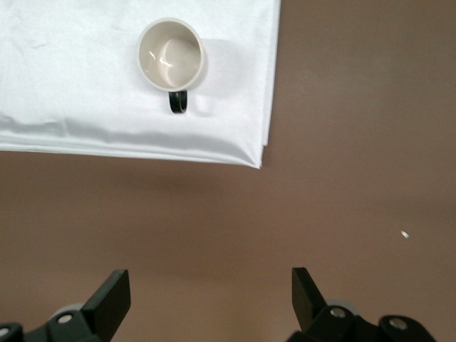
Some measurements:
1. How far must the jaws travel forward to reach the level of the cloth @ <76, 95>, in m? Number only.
0.331
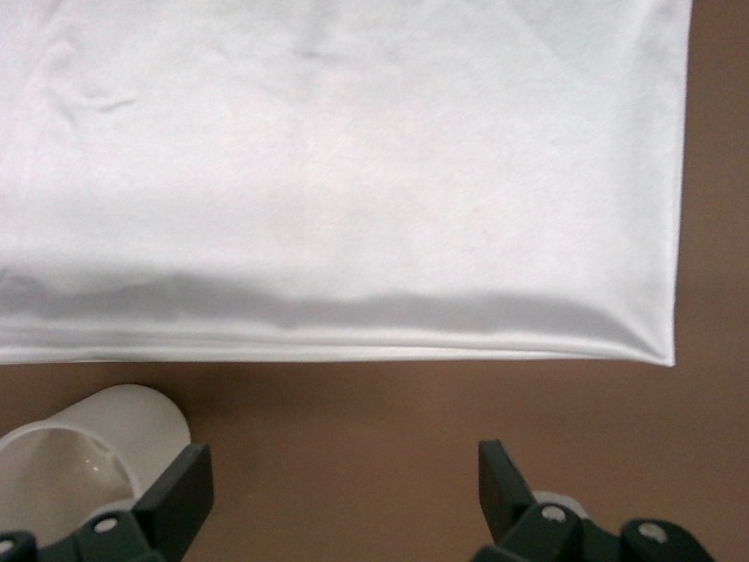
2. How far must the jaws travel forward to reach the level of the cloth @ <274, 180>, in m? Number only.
0.165
